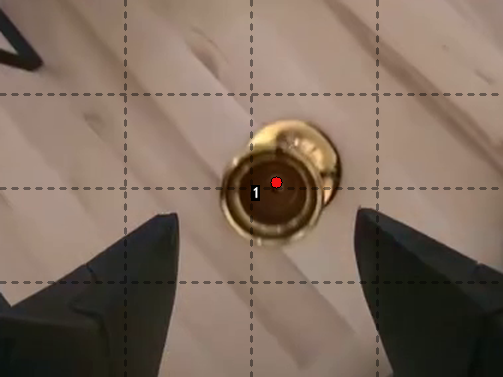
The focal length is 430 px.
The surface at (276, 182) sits 173 mm from the gripper's fingertips.
